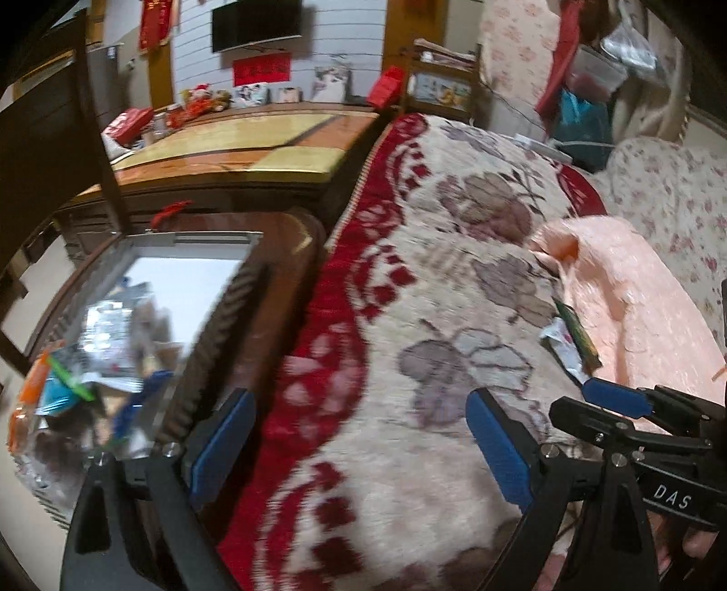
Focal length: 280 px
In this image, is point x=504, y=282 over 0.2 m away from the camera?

Yes

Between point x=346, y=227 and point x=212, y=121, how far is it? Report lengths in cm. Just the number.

140.0

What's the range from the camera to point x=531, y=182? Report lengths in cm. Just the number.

38.9

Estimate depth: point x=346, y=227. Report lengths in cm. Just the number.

37.6

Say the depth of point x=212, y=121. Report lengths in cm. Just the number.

108.6

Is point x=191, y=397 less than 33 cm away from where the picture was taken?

Yes

